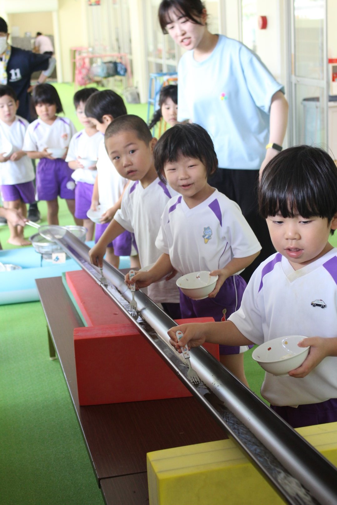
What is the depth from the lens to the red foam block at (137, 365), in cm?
142.9
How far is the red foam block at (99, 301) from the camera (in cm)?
197.9
